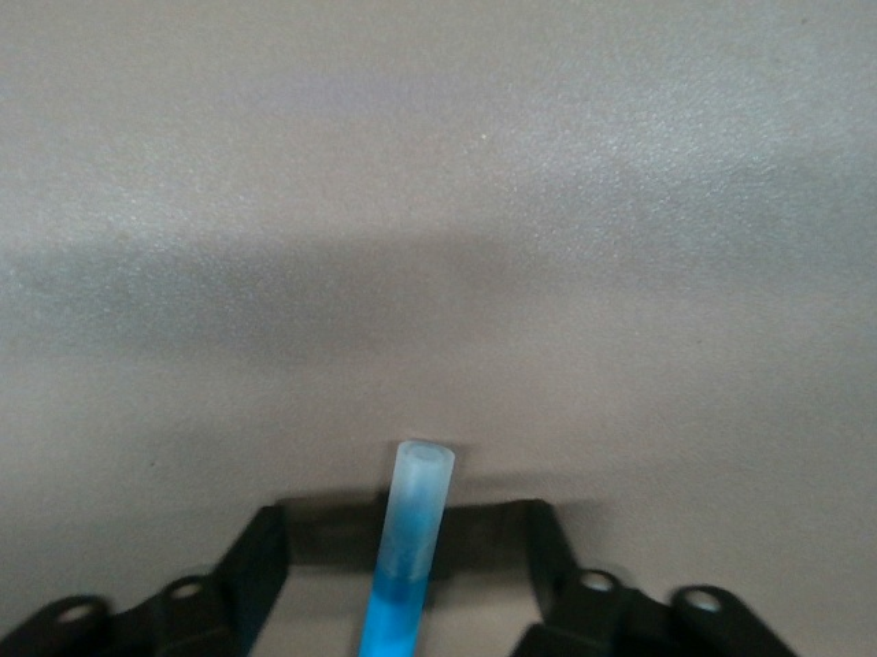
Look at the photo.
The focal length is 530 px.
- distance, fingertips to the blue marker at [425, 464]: 34mm
